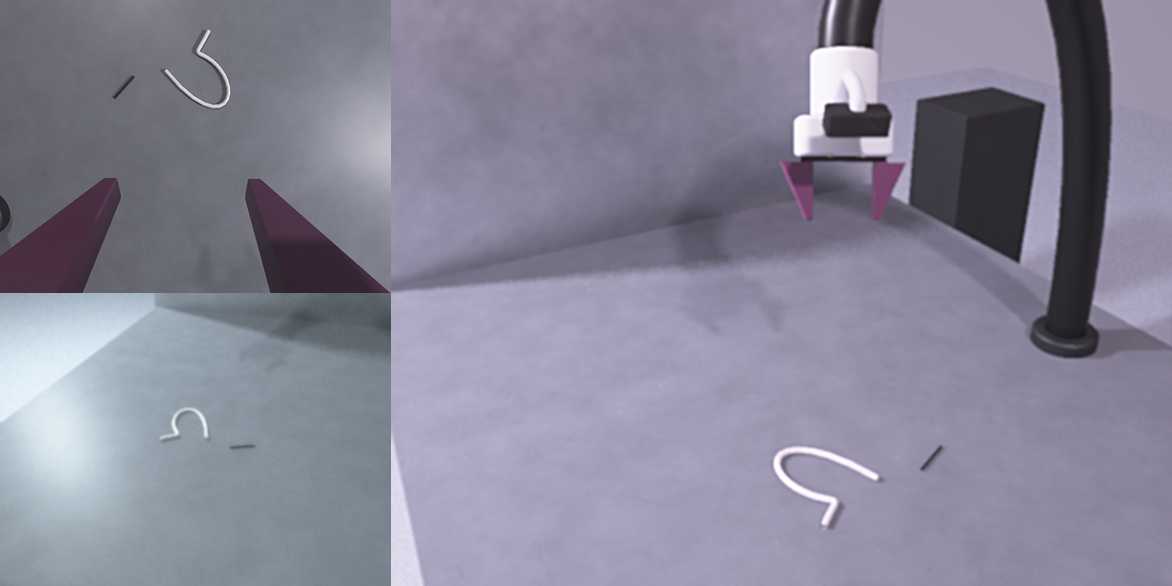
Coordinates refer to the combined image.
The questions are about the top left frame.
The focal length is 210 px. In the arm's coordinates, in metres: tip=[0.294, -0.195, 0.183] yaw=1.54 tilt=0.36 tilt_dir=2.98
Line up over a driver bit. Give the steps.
Driver bit: pixel (123, 87)
Where the gripper would land: (183, 131)
Error right in the image ~ -0.096 m
Error up in the image ~ 0.073 m
Image right, in the arm's axes = (cos(yaw), sin(yaw)) = (cos(1.54), sin(1.54)) = (0.031, 1.000)
Image up, in the arm's axes = (-sin(yaw), cos(yaw)) = (-1.000, 0.031)
Move = error right * image right + error up * image up = -0.096 * (0.031, 1.000) + 0.073 * (-1.000, 0.031) = (-0.076, -0.094) m
Target = tip + move = (0.294, -0.195) + (-0.076, -0.094) = (0.218, -0.289) m
Length of the move = sqrt((-0.076)**2 + (-0.094)**2) = 0.121 m
Lined up before the move (within 0.02 m)? 0.121 >= 0.02, so no
